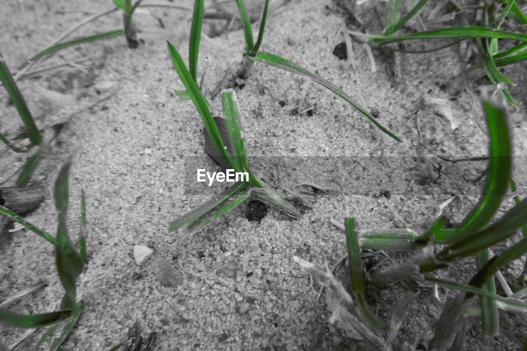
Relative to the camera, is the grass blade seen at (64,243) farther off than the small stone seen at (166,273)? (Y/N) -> N.
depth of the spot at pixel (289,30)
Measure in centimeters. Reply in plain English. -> Along the camera's viewing axis, the spot at pixel (289,30) is 16.0 cm out.
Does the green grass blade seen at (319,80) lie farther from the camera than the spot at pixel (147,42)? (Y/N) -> N.
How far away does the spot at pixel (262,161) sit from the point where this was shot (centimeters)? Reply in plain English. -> The camera sees the spot at pixel (262,161) at a depth of 13.3 cm.
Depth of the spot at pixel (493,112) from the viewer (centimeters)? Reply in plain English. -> The range from the camera to the spot at pixel (493,112) is 7.4 cm.
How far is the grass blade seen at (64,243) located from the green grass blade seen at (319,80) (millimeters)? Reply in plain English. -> The distance from the grass blade seen at (64,243) to the green grass blade seen at (319,80) is 95 mm.
